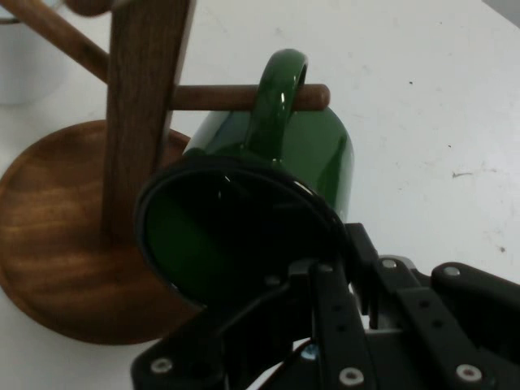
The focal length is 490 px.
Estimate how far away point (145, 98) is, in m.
0.17
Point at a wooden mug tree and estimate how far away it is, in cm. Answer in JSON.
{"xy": [75, 271], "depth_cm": 25.7}
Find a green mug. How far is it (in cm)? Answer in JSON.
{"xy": [252, 202], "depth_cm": 23.1}
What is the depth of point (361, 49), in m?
0.45
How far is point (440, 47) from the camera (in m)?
0.49
